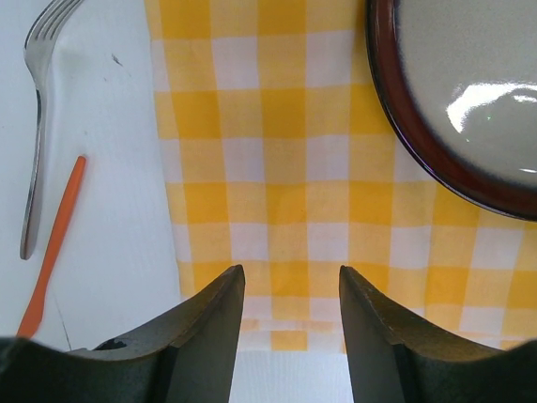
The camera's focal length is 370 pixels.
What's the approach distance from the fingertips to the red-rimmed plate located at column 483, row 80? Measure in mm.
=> 89 mm
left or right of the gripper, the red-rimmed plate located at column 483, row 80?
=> Right
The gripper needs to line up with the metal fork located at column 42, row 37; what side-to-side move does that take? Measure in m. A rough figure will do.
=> Left: 0.14 m
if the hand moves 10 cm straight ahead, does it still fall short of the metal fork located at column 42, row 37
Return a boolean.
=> True
